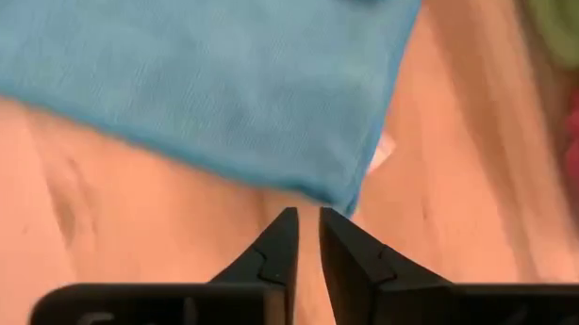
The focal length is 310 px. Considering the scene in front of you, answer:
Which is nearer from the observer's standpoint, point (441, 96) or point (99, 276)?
point (99, 276)

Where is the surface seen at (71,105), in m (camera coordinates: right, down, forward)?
(-0.100, -0.026, 0.138)

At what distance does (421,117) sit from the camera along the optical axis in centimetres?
15.9

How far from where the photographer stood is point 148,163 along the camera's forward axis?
142 millimetres

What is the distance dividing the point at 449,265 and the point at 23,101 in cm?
21.9

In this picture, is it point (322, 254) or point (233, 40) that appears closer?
point (322, 254)

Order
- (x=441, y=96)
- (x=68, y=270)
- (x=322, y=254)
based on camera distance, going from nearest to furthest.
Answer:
1. (x=322, y=254)
2. (x=68, y=270)
3. (x=441, y=96)

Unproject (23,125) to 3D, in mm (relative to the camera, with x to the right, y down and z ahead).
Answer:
(-118, -16, 133)

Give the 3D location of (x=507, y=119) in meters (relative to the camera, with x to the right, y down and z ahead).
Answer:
(0.118, -0.023, 0.167)

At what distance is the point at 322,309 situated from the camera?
147mm

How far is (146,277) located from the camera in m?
0.137

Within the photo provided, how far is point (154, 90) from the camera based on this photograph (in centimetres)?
14.3

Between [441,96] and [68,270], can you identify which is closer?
[68,270]

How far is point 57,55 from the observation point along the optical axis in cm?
13.7

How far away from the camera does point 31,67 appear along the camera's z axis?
5.34 inches

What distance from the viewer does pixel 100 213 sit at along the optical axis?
137 millimetres

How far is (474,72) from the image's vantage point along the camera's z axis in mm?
165

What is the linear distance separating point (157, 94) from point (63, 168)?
2.09 inches

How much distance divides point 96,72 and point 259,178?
0.297 ft

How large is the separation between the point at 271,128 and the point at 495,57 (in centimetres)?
12.8

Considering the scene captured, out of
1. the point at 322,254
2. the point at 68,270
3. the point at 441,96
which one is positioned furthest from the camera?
the point at 441,96

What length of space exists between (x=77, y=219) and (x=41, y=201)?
0.017 m

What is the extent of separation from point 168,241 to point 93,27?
0.103 m
